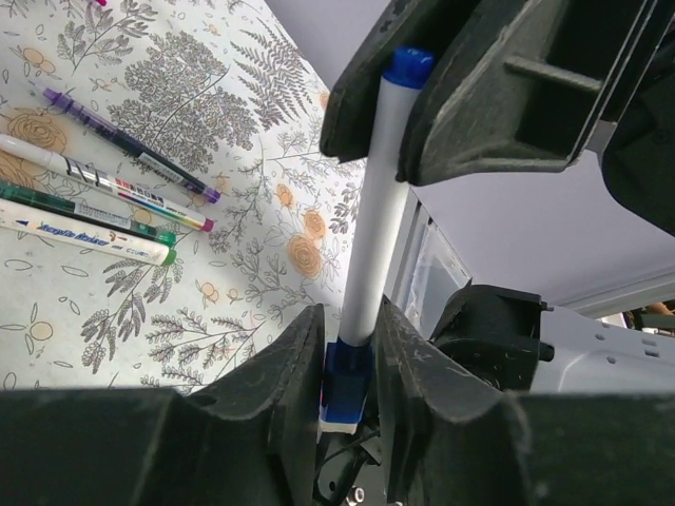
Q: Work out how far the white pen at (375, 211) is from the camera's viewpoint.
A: 9.0 cm from the camera.
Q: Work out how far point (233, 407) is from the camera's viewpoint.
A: 6.9 cm from the camera.
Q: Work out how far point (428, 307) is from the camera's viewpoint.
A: 52.5 cm from the camera.
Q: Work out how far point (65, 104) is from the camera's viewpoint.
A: 26.3 cm from the camera.
